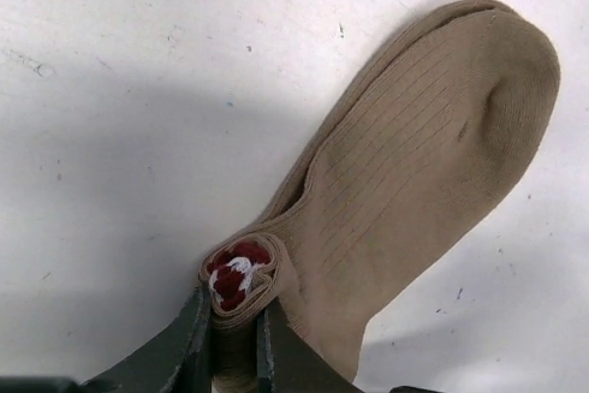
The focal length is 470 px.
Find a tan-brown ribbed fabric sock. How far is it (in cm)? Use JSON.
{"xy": [433, 134], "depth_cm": 17.7}
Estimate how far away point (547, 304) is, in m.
0.291
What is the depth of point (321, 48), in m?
0.153
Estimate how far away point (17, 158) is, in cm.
11.8
